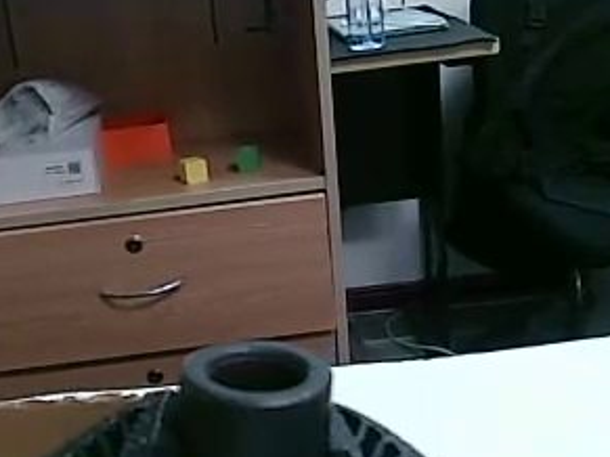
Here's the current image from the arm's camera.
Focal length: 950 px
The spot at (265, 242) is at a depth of 99.1 cm.
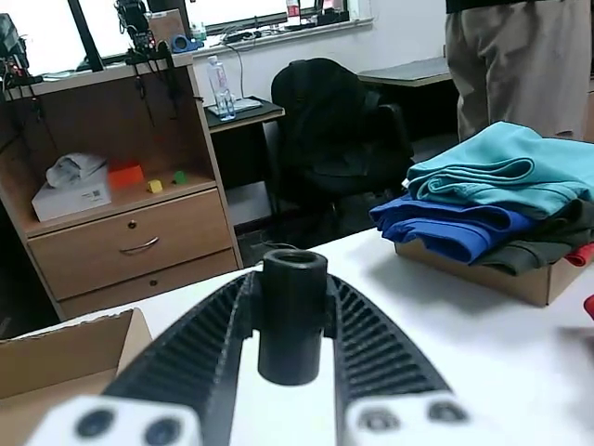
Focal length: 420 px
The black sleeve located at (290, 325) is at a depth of 11.9 cm.
